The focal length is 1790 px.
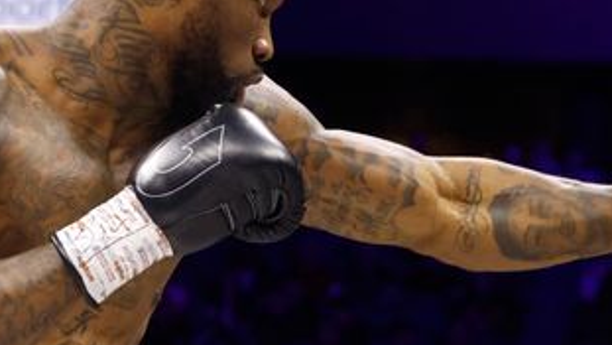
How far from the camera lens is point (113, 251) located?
1892mm

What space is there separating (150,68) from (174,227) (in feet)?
1.02

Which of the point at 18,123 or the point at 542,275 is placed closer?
the point at 18,123

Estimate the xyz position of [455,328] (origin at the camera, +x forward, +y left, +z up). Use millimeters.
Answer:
(7874, -660, -685)

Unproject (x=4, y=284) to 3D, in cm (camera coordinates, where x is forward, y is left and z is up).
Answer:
(188, 31, -12)

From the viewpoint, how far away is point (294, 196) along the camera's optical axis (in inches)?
78.7

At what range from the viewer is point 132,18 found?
85.3 inches

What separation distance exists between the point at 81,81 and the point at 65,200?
0.16 metres

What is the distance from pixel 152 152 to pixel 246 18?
0.27 meters

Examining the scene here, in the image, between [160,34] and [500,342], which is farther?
[500,342]

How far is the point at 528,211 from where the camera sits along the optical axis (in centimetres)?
230

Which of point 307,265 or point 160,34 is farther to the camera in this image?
point 307,265

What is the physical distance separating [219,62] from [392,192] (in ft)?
0.96

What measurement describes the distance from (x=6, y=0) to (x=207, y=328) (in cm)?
167

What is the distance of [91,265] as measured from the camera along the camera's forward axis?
1.88 metres

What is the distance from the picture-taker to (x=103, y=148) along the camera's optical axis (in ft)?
7.05

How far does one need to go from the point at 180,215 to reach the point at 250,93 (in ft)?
1.43

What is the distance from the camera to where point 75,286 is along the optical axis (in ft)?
6.19

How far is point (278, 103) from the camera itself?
233cm

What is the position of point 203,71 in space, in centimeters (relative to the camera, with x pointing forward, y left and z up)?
(217, 12, 12)

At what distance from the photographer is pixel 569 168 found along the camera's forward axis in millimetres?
8654
